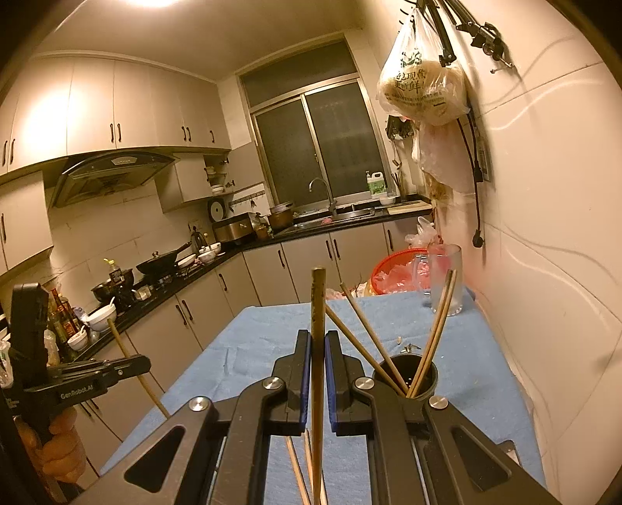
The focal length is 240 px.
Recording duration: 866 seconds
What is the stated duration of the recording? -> 866 seconds
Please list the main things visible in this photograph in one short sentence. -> The photograph shows a gripper, chopsticks, a dark cup, a clear glass mug, a covered table, cabinets, a range hood, a sink, a window and hanging plastic bags.
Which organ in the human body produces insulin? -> The pancreas
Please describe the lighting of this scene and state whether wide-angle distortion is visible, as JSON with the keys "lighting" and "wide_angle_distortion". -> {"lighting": "warm indoor light", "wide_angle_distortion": true}
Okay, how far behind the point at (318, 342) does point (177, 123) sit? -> With the point at (318, 342) set to zero depth, point (177, 123) sits at 1227 millimeters.
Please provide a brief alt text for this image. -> Gripper holding a stick in a home kitchen
